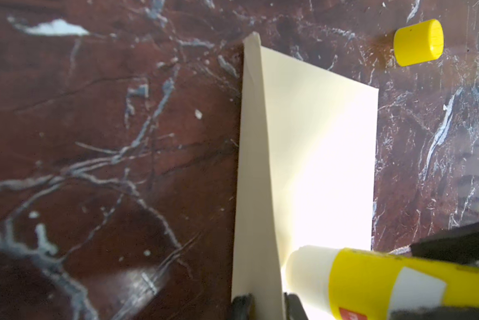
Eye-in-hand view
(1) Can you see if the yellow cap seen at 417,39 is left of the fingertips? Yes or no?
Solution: No
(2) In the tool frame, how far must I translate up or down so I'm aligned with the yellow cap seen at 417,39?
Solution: 2.5 inches up
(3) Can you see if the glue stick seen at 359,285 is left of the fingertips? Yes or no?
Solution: No
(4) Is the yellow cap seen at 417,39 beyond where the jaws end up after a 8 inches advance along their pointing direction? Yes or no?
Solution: No
